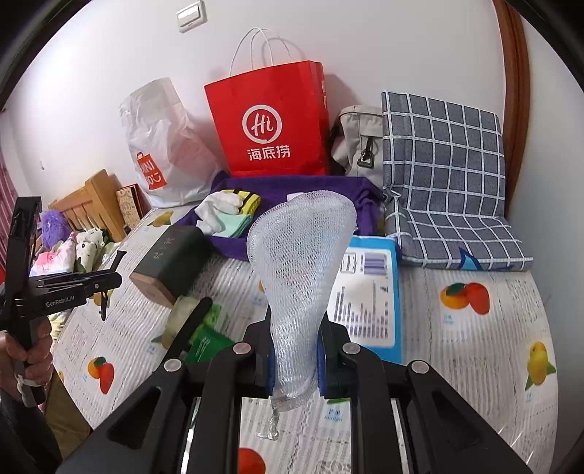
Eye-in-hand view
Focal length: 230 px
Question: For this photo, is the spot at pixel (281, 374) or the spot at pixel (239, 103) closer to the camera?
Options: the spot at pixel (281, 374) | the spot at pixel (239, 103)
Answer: the spot at pixel (281, 374)

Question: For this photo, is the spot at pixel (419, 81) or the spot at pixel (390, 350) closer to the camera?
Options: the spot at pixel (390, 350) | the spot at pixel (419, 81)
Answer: the spot at pixel (390, 350)

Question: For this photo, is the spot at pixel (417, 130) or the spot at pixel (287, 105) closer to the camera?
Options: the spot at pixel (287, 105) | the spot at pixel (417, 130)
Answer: the spot at pixel (417, 130)

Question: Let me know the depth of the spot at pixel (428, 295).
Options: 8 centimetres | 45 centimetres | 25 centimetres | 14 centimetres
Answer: 25 centimetres

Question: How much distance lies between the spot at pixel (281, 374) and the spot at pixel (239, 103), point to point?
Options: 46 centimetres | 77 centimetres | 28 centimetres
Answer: 46 centimetres

